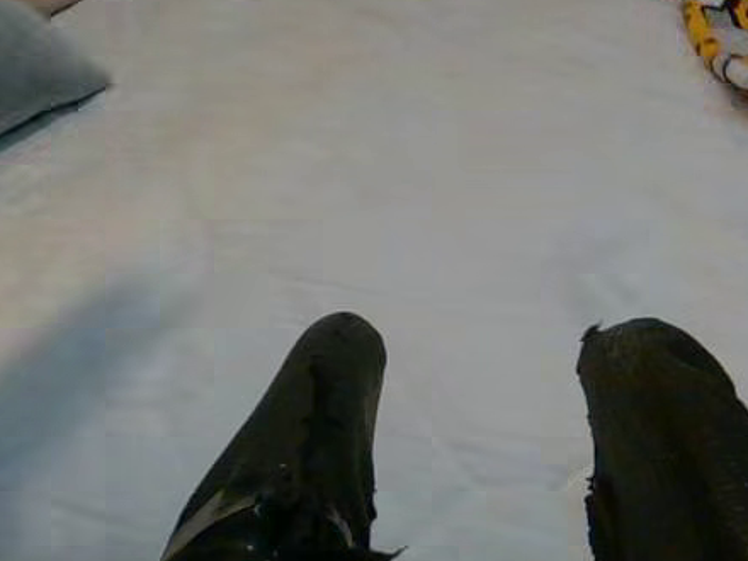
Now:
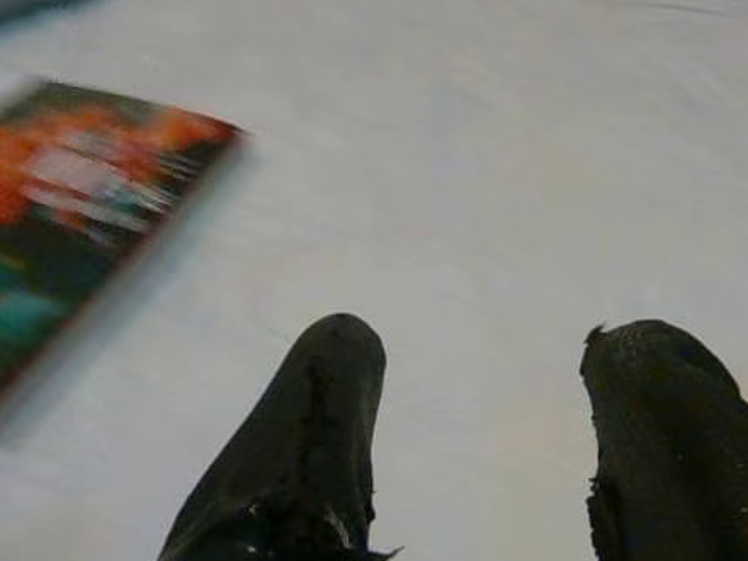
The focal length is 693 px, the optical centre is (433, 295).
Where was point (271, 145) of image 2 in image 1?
[255, 166]
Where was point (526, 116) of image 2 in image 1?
[456, 101]
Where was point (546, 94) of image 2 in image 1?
[469, 83]
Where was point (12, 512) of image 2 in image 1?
[115, 447]
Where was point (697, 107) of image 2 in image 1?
[594, 64]
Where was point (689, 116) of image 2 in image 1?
[588, 71]
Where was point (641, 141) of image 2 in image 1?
[552, 97]
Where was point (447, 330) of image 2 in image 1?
[424, 254]
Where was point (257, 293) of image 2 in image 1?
[269, 265]
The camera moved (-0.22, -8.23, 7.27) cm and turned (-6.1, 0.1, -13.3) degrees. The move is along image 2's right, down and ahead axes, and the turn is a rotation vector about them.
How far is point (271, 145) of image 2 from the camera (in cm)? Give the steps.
Same point in image 1: (255, 166)
Lens distortion: small
With the camera's turn undone = (255, 166) rotated by (6.1, -0.1, 13.3) degrees = (293, 49)
Shift in y = 49 - 145 = -96 px
Pixels from centre = 49 - 295 = -246 px
Depth = (focal length × move down - pixels from centre × move ahead) / shift = (693 × (-8.23) - (-246) × 7.27) / (-96) = (-5703.39 - (-1788.42)) / (-96) = -3914.97 / (-96) = 40.8 cm
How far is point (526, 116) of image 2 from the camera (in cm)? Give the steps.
Same point in image 1: (456, 101)
Lens distortion: small
With the camera's turn undone = (456, 101) rotated by (6.1, -0.1, 13.3) degrees = (510, 30)
Shift in y = 30 - 116 = -86 px
Pixels from centre = 30 - 295 = -265 px
Depth = (focal length × move down - pixels from centre × move ahead) / shift = (693 × (-8.23) - (-265) × 7.27) / (-86) = (-5703.39 - (-1926.55)) / (-86) = -3776.84 / (-86) = 43.9 cm
